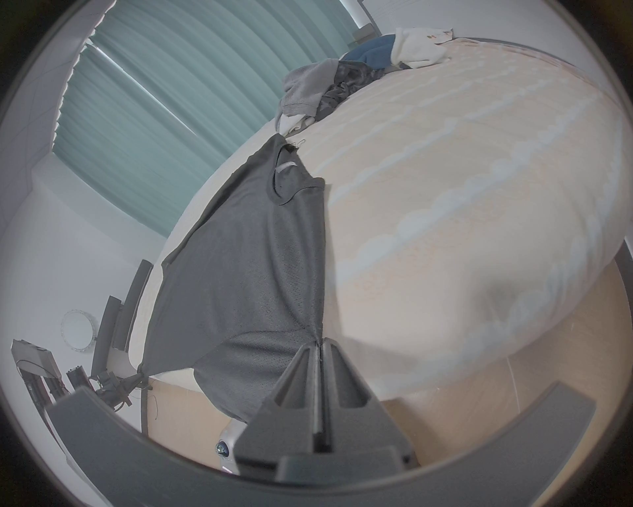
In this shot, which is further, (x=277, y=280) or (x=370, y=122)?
(x=370, y=122)

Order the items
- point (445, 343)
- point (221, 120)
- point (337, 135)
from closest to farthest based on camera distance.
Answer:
point (445, 343) < point (337, 135) < point (221, 120)

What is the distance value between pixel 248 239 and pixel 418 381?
0.210 meters

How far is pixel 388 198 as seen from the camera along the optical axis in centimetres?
12.0

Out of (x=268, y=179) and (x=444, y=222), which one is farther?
(x=268, y=179)

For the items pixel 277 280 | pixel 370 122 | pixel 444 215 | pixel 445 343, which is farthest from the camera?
pixel 370 122

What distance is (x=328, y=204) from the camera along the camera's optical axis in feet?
0.509

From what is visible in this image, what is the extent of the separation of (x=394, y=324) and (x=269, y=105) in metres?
1.757

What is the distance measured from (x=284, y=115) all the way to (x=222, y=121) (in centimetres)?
141.1

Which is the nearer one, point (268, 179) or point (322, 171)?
point (322, 171)

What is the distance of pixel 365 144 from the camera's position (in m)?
0.176

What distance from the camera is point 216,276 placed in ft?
0.694

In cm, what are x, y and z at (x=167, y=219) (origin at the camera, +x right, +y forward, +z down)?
(-206.0, 187.7, -46.8)

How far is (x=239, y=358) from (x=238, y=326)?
0.095 feet

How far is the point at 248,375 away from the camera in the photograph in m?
0.114

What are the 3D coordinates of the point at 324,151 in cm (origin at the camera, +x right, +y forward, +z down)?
(1.1, 22.5, -14.8)

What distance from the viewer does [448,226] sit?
84 mm

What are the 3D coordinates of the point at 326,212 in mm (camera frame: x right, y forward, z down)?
(9, 151, -38)

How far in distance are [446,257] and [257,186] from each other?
0.292m

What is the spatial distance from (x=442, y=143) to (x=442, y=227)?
0.095 metres

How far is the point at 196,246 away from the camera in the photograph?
1.135 ft

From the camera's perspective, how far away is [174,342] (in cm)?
21.4

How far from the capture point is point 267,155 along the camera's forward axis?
0.333 meters
